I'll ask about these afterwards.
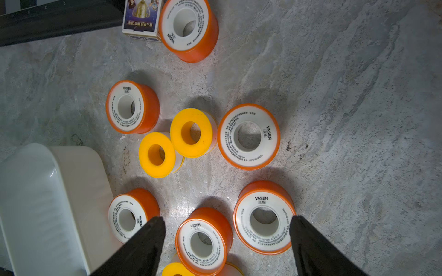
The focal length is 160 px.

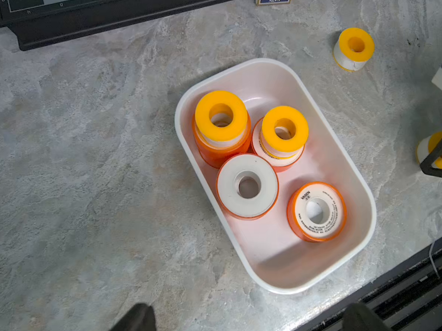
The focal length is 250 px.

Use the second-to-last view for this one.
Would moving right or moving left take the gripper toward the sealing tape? left
